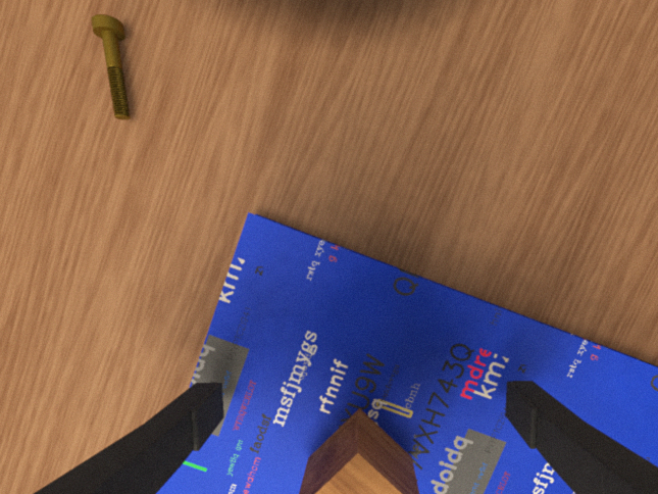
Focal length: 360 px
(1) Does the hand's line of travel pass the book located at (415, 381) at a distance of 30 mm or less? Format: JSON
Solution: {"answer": true}
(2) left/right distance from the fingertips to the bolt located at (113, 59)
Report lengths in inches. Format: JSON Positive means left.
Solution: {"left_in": 3.5}
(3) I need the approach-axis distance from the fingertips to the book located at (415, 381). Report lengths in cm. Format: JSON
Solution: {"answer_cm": 1.0}
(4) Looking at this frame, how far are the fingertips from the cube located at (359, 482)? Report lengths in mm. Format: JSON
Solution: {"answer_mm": 26}
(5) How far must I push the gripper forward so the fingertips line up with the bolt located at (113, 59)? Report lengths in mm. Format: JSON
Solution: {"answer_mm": 16}
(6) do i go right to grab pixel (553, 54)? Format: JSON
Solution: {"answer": true}
